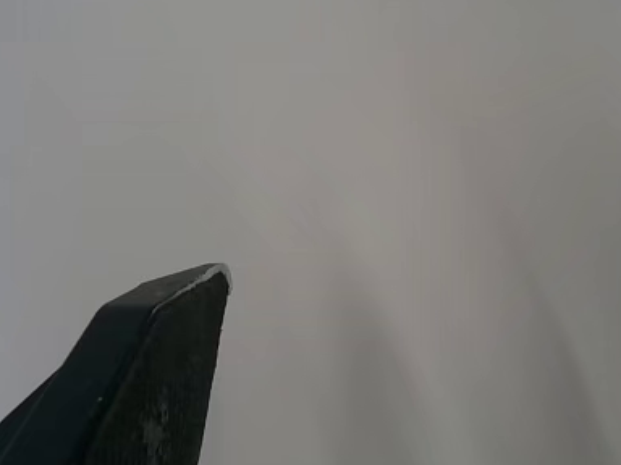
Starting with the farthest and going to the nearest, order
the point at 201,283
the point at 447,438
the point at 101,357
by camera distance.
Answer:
the point at 447,438 → the point at 201,283 → the point at 101,357

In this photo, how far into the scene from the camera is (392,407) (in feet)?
0.477

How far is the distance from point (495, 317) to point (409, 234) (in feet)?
0.097

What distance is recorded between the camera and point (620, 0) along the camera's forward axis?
6.31 inches

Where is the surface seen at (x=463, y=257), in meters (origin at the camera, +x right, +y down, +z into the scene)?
(0.037, 0.006, 0.151)

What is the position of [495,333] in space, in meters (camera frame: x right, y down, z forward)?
(0.042, 0.023, 0.142)

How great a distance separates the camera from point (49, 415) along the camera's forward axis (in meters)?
0.063

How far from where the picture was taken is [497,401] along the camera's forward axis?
137 millimetres

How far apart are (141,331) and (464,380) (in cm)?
9.0

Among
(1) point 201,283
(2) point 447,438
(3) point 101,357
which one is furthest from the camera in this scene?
(2) point 447,438

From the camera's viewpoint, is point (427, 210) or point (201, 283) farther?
point (427, 210)

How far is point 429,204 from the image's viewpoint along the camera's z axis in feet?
0.521

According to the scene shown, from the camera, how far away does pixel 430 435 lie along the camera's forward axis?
0.460 ft

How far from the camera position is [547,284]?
141 millimetres

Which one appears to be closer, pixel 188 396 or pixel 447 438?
pixel 188 396

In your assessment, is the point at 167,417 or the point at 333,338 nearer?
the point at 167,417

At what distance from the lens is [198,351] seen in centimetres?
8.8

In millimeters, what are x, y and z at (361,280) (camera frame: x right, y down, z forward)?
(13, 12, 158)

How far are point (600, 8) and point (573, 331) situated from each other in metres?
0.088

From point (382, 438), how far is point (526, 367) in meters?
0.036

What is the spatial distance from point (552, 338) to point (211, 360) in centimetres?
7.9

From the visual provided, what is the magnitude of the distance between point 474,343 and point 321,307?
0.126ft

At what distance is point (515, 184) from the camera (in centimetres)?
15.2
